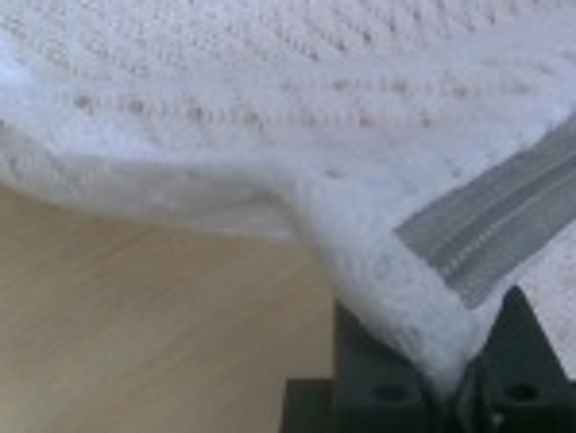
Depth reading at the spot at [373, 288]?
roughly 9 cm
The spot at [102, 156] is how far from the camera?
roughly 12 cm
In terms of depth, which comes first from the camera: the spot at [380, 276] or the spot at [63, 129]?
the spot at [380, 276]
checking depth order, the spot at [477, 268] or the spot at [485, 392] nearer the camera?
the spot at [485, 392]
Distance of the spot at [376, 326] from the lens?
roughly 9 cm
